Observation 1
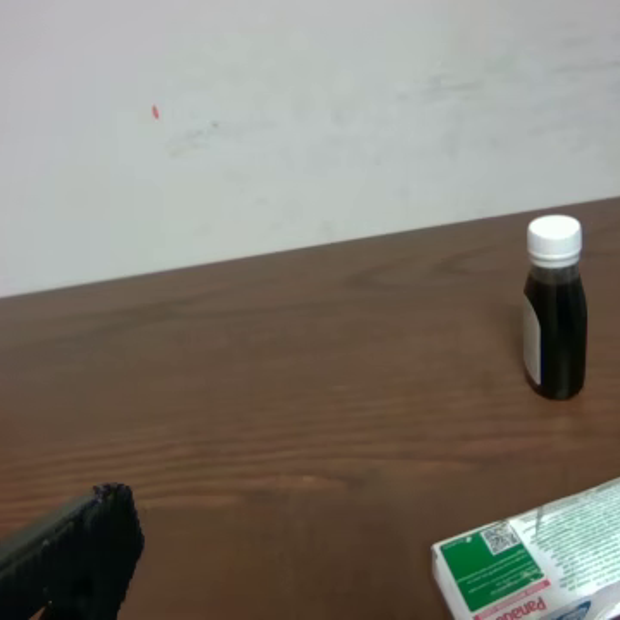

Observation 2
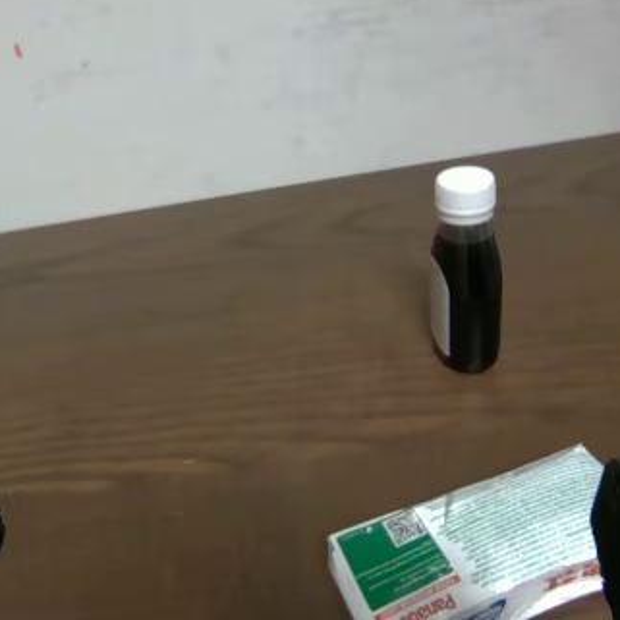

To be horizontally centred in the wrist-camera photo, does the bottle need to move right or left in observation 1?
left
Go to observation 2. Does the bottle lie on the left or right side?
right
